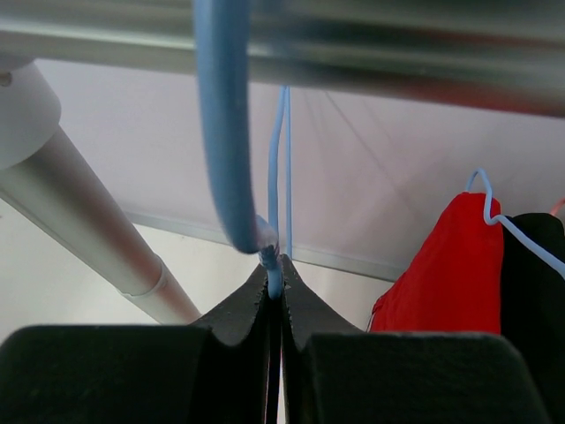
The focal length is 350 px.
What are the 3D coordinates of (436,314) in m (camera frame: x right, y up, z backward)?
(0.103, -0.067, -0.230)

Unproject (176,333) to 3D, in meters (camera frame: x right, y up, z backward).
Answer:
(-0.010, -0.012, -0.034)

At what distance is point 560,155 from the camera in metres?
0.29

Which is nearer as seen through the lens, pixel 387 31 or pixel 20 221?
pixel 387 31

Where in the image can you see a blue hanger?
[221, 132]

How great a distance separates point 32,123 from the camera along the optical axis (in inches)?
2.53

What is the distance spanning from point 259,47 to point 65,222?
0.240ft

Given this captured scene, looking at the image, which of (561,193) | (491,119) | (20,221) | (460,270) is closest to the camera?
(460,270)

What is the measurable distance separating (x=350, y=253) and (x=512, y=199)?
0.24 metres

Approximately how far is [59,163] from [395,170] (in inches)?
12.91

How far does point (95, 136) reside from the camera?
1.452ft

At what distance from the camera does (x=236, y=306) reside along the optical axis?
9.1 cm

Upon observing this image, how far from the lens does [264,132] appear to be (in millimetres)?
360

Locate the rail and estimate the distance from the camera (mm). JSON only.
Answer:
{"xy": [371, 41], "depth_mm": 45}

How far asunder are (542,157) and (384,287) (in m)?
0.28

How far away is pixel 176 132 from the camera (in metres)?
0.39

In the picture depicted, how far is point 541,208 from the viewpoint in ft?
1.13

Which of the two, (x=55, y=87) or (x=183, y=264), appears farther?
(x=183, y=264)

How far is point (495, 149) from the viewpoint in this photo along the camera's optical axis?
0.985 feet
